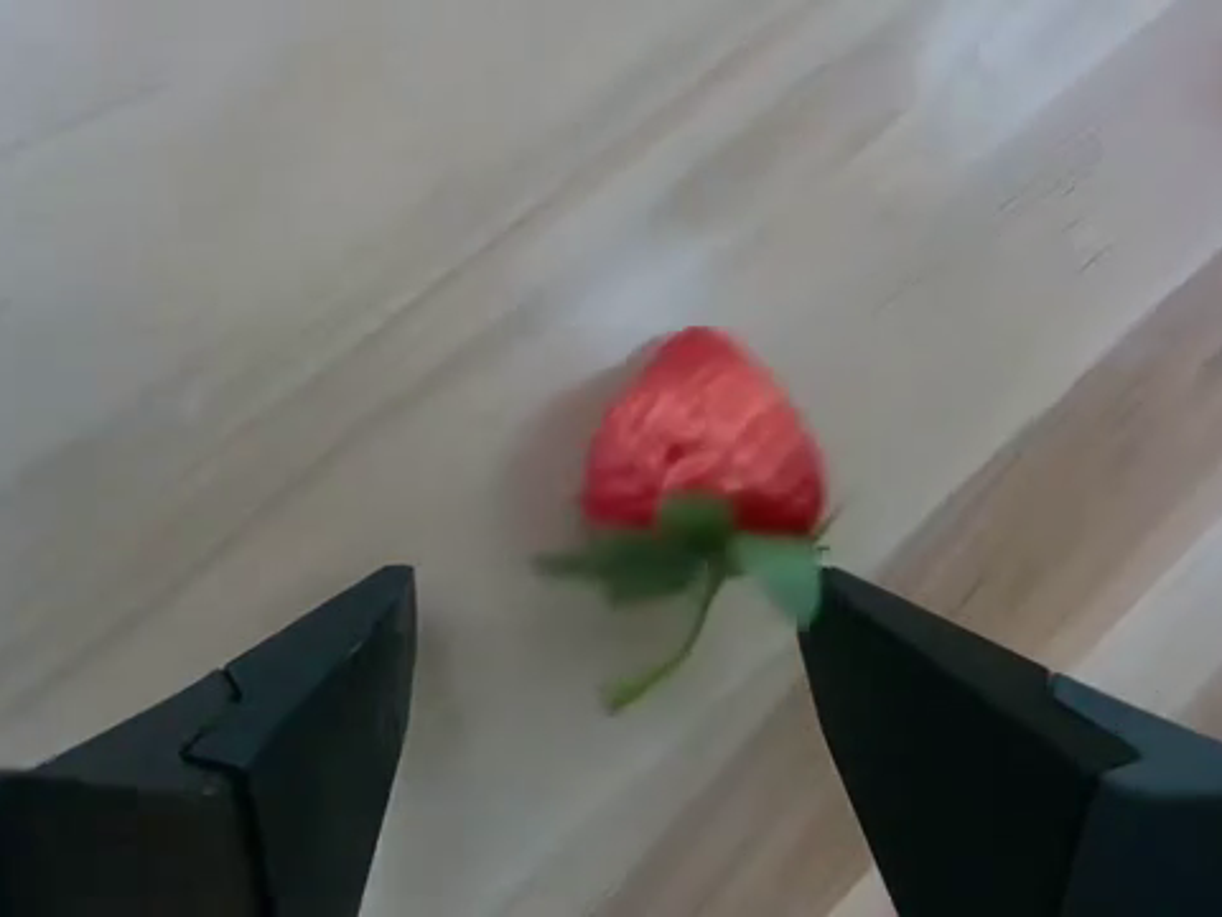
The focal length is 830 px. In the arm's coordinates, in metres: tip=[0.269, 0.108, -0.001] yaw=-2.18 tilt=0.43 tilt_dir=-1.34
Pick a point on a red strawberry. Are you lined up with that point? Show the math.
Red strawberry: pixel (701, 459)
Going straight down, the gripper lands at: (586, 588)
Gap right in the image ≈ 0.013 m
Gap up in the image ≈ 0.019 m
Image right, in the arm's axes = (cos(yaw), sin(yaw)) = (cos(-2.18), sin(-2.18)) = (-0.572, -0.820)
Image up, in the arm's axes = (-sin(yaw), cos(yaw)) = (0.820, -0.572)
Move = gap right × image right + gap up × image up = 0.013 × (-0.572, -0.820) + 0.019 × (0.820, -0.572) = (0.008, -0.022) m
Target = tip + move = (0.269, 0.108) + (0.008, -0.022) = (0.277, 0.086) m
Length of the move = √(0.008² + (-0.022)²) = 0.023 m
Lined up (within 0.02 m)? 0.023 ≥ 0.02, so no
